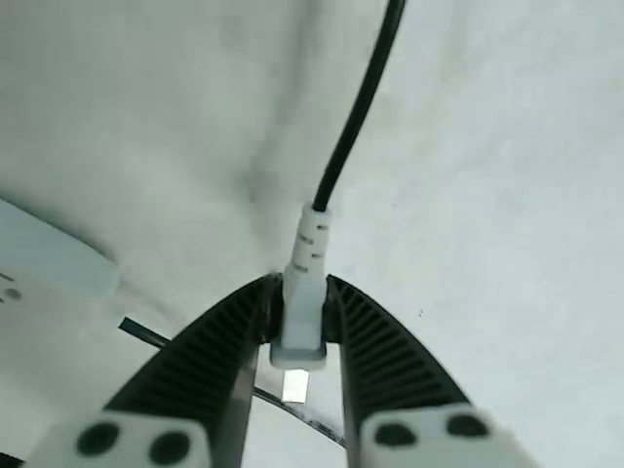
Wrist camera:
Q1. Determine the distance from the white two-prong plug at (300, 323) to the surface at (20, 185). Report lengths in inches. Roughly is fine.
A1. 4

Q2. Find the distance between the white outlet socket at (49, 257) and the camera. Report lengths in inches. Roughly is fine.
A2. 5

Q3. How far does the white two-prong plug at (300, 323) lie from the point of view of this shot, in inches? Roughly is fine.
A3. 5

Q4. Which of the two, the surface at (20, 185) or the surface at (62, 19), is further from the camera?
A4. surface at (20, 185)

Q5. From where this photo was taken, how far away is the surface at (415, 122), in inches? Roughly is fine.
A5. 5

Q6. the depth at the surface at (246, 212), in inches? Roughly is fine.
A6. 5

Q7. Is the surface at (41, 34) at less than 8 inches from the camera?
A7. Yes

